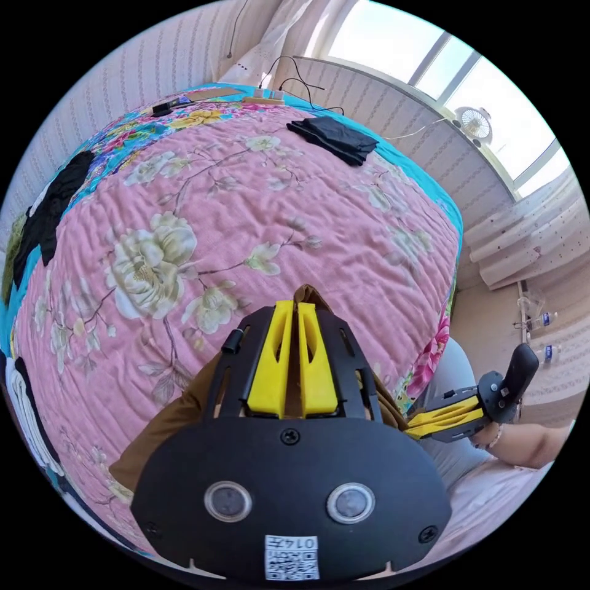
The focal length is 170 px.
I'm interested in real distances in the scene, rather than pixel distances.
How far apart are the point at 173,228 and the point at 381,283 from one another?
343mm

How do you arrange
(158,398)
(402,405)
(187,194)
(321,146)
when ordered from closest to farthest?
1. (158,398)
2. (187,194)
3. (402,405)
4. (321,146)

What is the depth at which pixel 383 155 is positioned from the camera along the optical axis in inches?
17.78

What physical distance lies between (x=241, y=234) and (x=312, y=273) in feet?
0.388

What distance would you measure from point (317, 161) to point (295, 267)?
30.8cm

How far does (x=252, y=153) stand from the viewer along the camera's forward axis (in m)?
0.291

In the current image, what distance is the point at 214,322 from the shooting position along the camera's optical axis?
0.194m

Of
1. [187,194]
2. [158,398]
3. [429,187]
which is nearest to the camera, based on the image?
[158,398]

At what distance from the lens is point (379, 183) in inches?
14.44

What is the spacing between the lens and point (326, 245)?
0.826 ft

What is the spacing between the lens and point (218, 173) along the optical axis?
0.256 meters

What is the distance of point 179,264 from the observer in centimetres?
20.3

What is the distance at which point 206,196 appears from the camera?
0.782 feet

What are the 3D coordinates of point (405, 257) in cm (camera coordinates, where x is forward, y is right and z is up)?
(29.5, 21.3, 8.7)

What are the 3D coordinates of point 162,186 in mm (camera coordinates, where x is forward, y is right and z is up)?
(221, -253, 215)

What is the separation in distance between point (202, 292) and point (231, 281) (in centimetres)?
4.0

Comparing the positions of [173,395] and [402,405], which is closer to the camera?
[173,395]

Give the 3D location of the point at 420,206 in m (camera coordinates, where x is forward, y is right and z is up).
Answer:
(0.389, 0.365, 0.282)

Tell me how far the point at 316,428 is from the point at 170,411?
209 millimetres

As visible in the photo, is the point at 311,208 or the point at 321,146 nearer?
the point at 311,208

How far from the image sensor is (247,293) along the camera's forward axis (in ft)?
0.690

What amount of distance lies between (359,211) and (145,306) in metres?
0.392
